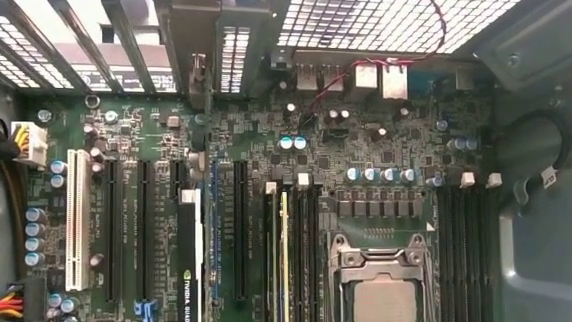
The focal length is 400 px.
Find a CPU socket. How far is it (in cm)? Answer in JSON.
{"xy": [384, 313], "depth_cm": 26.5}
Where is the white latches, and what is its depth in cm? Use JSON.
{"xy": [303, 181], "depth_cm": 25.1}
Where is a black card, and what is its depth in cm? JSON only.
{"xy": [190, 279], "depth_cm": 19.0}
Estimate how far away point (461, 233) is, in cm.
28.1
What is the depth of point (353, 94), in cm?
26.1
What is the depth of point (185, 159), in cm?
26.2
